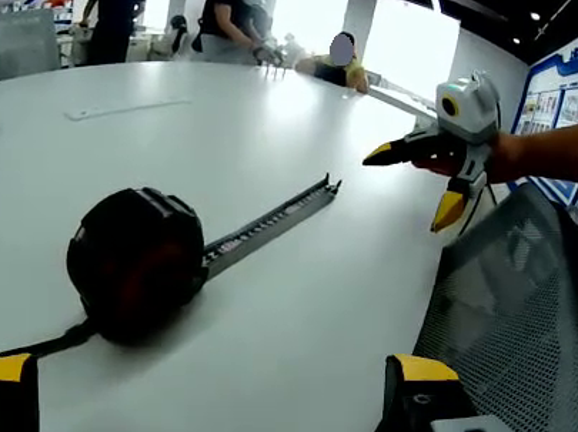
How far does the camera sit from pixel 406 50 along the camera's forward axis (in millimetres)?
4481

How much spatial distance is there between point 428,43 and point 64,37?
5.44 m

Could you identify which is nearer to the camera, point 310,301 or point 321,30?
point 310,301

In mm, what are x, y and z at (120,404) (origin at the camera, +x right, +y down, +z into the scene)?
(-91, 112, 130)

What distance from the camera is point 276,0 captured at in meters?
4.92

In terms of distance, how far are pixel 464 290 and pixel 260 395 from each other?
0.27m

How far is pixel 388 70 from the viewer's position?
4.78 meters

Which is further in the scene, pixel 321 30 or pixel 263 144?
pixel 321 30

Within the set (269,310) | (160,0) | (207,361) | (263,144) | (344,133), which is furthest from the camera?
(160,0)

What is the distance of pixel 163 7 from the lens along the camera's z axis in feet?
15.66

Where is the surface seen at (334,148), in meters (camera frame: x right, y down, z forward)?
(0.099, -0.139, 0.622)

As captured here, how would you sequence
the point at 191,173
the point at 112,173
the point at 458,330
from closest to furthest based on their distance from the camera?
the point at 458,330 → the point at 112,173 → the point at 191,173

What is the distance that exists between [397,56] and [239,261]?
558.4cm

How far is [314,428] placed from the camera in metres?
0.16

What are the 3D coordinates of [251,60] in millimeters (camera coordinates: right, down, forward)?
(-175, -890, 1560)

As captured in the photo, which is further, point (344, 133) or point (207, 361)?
point (344, 133)

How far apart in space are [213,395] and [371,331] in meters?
0.14

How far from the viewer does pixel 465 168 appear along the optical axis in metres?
0.32

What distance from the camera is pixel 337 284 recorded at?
0.910 feet

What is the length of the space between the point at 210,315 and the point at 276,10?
6357 millimetres

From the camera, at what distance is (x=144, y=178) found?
0.33 metres

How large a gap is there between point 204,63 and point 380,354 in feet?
4.69

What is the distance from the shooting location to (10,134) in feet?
1.05
